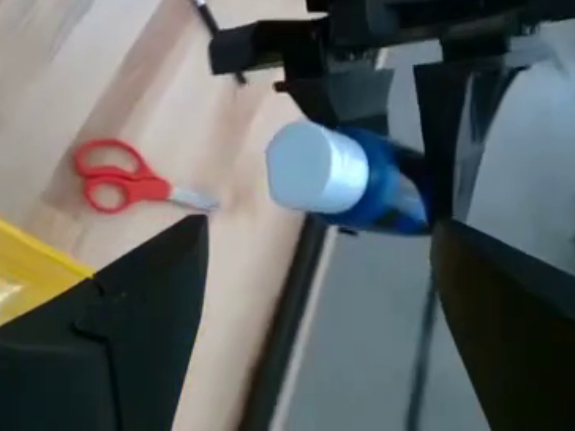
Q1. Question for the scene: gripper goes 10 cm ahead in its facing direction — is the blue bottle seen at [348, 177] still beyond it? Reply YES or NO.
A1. NO.

